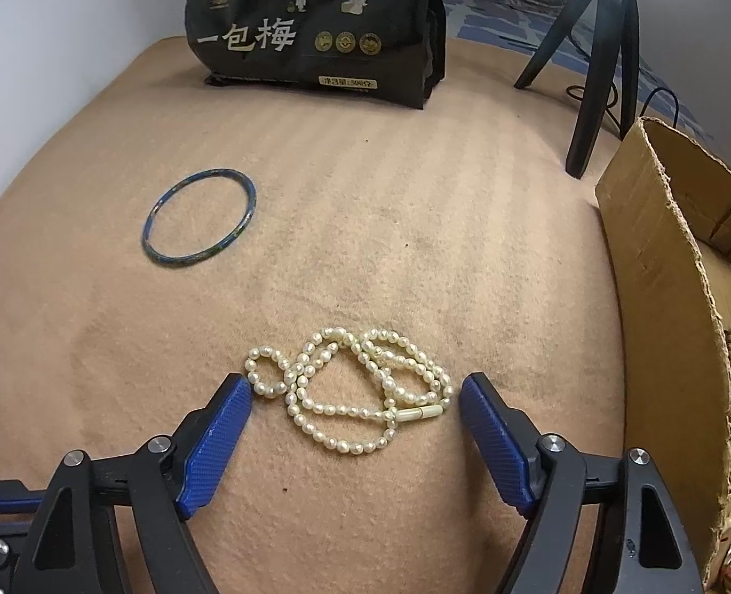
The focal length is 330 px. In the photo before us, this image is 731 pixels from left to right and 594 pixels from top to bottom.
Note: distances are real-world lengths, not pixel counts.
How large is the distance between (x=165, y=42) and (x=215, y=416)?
60.0 cm

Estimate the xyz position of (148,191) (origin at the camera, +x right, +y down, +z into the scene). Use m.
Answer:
(-0.142, -0.069, 0.173)

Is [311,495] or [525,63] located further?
[525,63]

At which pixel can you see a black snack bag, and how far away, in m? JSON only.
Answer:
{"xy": [320, 26], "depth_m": 0.178}

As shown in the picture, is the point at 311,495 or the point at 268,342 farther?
the point at 268,342

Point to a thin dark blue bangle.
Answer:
(200,218)

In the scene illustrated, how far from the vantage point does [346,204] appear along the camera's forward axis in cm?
15.9

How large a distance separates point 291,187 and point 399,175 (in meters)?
0.058

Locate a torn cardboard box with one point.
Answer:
(683,277)

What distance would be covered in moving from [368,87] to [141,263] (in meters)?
0.193

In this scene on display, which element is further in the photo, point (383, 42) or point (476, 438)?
point (383, 42)

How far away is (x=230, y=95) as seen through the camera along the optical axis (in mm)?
233

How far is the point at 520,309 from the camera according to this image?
128 mm

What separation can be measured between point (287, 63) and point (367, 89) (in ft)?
0.236

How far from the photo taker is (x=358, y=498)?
0.095m

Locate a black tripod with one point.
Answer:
[603, 58]

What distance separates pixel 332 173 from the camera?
0.559ft

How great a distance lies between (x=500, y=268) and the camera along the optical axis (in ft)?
0.454

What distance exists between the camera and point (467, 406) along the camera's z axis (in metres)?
0.104

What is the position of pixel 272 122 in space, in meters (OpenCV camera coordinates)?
(-0.065, -0.123, 0.202)

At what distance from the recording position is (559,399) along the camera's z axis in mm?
108

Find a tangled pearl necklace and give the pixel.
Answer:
(352, 389)
